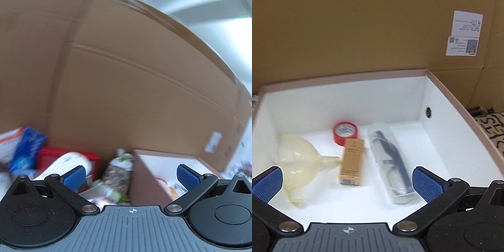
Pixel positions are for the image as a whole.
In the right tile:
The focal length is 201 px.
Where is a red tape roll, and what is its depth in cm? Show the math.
Position in the image: (345, 131)
Opposite edges: (333, 139), (355, 125)
Size in the image = sqrt((355 - 333)^2 + (139 - 125)^2) = 26 px
True size: about 5.0 cm
Depth = focal length * true size / size in the image = 201 * 5.0 / 26 = 38.7 cm
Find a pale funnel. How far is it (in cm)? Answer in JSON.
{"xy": [300, 155], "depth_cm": 30.4}
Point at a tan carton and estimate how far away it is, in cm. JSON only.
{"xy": [352, 162], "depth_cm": 31.2}
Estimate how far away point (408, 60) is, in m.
0.332
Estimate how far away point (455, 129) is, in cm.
27.7
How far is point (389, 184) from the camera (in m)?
0.277
